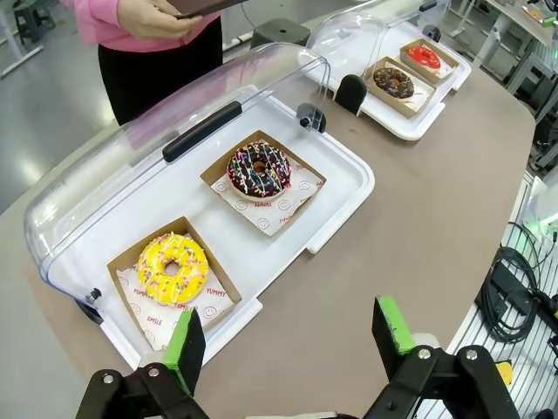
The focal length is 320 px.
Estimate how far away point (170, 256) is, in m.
0.390
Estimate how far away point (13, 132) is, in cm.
156.8
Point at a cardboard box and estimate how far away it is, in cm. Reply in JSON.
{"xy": [419, 43], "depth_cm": 71.5}
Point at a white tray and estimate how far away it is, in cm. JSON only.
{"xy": [255, 257], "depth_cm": 43.3}
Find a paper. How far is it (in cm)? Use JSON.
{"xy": [268, 216], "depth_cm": 46.5}
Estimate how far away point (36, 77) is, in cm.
182.2
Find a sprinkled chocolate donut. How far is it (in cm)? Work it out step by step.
Location: (258, 168)
Edges: (233, 184), (286, 158)
Apparent span = sqrt((286 - 233)^2 + (184 - 158)^2) = 59 px
Physical span ≈ 8.8 cm
Distance = focal length * physical span / apparent span = 320 * 8.8 / 59 = 47.7 cm
